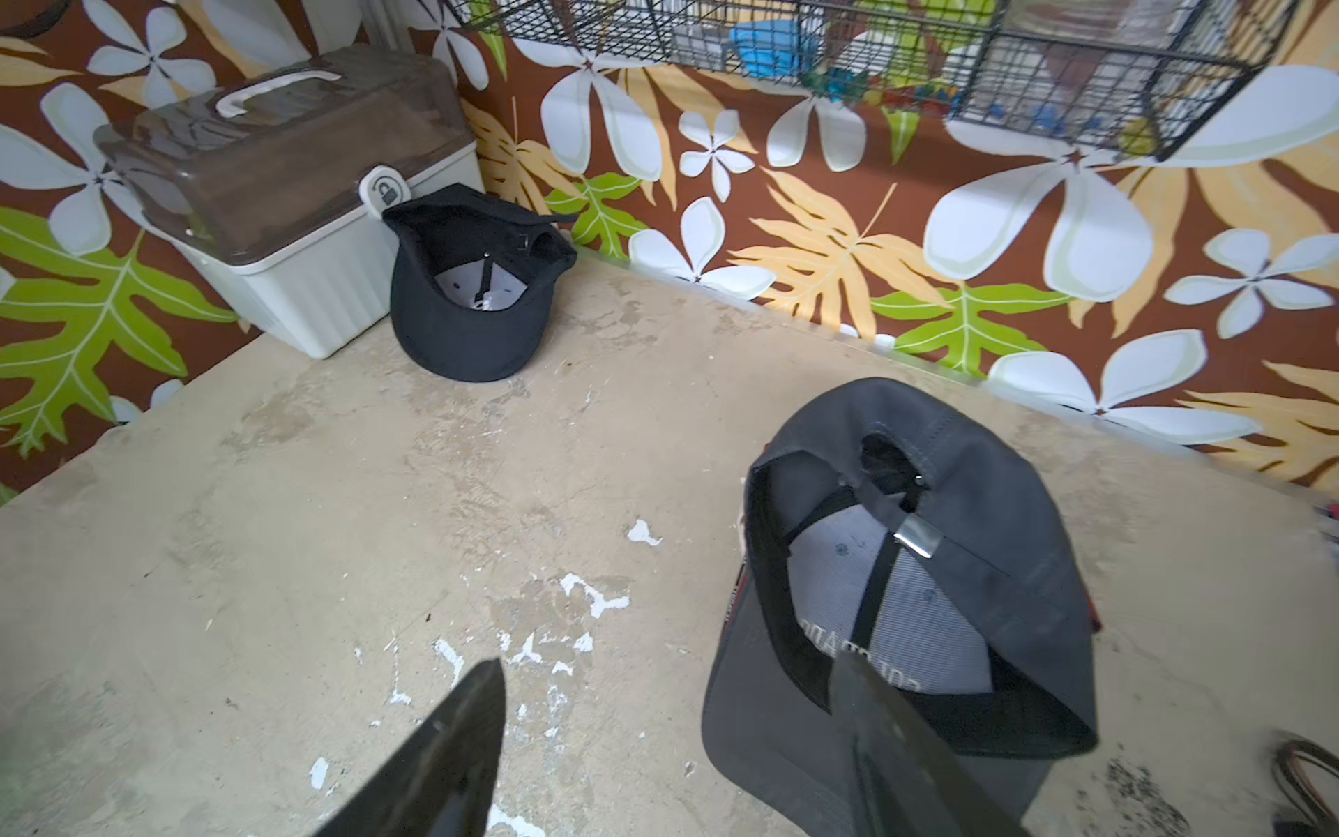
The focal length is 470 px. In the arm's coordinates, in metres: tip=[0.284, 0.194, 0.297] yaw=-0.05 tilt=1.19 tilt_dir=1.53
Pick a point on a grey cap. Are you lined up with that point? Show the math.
Grey cap: pixel (1013, 551)
Spot straight below the gripper: (674, 811)
Error right in the picture ≈ 0.186 m
Error up in the picture ≈ 0.095 m
Picture right, in the arm's axes = (cos(yaw), sin(yaw)) = (cos(-0.05), sin(-0.05)) = (0.999, -0.050)
Picture up, in the arm's axes = (-sin(yaw), cos(yaw)) = (0.050, 0.999)
Move = error right * picture right + error up * picture up = 0.186 * (0.999, -0.050) + 0.095 * (0.050, 0.999) = (0.191, 0.086) m
Goal = tip + move = (0.284, 0.194) + (0.191, 0.086) = (0.475, 0.280) m
Distance to move = sqrt(0.191^2 + 0.086^2) = 0.209 m
Lined up (within 0.02 m)? 0.209 >= 0.02, so no
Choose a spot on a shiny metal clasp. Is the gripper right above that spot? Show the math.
Shiny metal clasp: pixel (914, 538)
Spot straight below the gripper: (674, 811)
Error right in the picture ≈ 0.146 m
Error up in the picture ≈ 0.114 m
Picture right, in the arm's axes = (cos(yaw), sin(yaw)) = (cos(-0.05), sin(-0.05)) = (0.999, -0.050)
Picture up, in the arm's axes = (-sin(yaw), cos(yaw)) = (0.050, 0.999)
Move = error right * picture right + error up * picture up = 0.146 * (0.999, -0.050) + 0.114 * (0.050, 0.999) = (0.152, 0.107) m
Goal = tip + move = (0.284, 0.194) + (0.152, 0.107) = (0.436, 0.301) m
Distance to move = sqrt(0.152^2 + 0.107^2) = 0.186 m
Lined up (within 0.02 m)? 0.186 >= 0.02, so no
